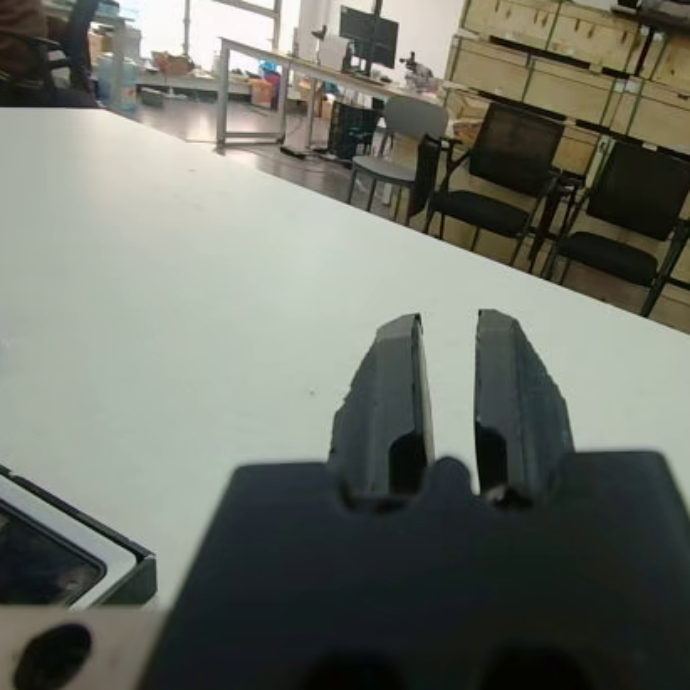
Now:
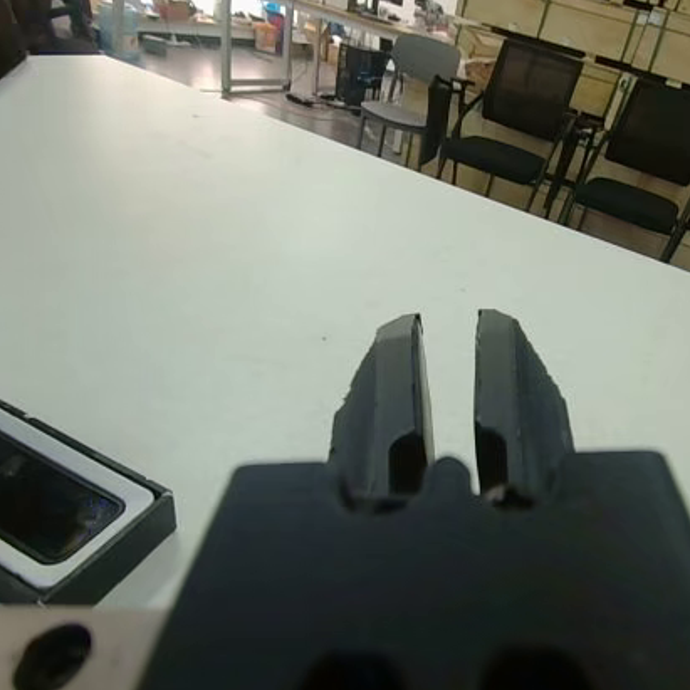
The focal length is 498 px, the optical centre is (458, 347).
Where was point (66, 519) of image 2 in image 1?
[47, 583]
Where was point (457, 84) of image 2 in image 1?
[445, 143]
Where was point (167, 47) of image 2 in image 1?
[164, 100]
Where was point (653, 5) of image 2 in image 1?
[630, 75]
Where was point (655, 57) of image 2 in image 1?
[632, 122]
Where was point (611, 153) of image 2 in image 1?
[592, 209]
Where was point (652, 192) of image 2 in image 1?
[632, 246]
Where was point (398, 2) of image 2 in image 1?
[390, 65]
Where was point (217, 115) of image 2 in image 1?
[212, 169]
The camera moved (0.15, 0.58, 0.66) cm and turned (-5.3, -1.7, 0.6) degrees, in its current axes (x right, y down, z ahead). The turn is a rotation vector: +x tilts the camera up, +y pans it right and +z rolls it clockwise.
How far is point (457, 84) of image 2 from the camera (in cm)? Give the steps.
Same point in image 1: (445, 143)
Lens distortion: small
Without the rotation = (445, 143) rotated by (5.3, 1.7, -0.6) degrees = (457, 87)
Shift in y = 87 - 84 = 3 px, too small to triangulate
Estimated depth ≈ 262.3 cm
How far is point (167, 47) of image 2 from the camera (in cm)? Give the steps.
Same point in image 1: (164, 100)
Lens distortion: small
Without the rotation = (164, 100) rotated by (5.3, 1.7, -0.6) degrees = (166, 48)
Shift in x = 166 - 167 = -1 px, too small to triangulate
Estimated depth ≈ 375.4 cm
